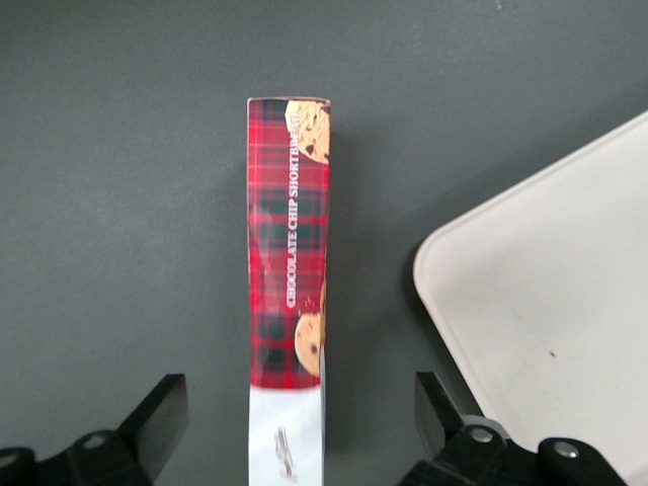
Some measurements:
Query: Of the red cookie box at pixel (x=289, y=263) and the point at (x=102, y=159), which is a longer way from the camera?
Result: the point at (x=102, y=159)
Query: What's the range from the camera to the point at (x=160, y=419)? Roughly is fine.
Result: 5 inches
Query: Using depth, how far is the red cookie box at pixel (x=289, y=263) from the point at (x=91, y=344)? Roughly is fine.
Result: 7 inches
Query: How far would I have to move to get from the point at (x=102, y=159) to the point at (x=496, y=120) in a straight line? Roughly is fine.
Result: 11 inches
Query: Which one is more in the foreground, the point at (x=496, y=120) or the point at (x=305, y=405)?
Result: the point at (x=305, y=405)
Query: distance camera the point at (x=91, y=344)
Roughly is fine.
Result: 11 inches
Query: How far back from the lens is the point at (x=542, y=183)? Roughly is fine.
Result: 11 inches
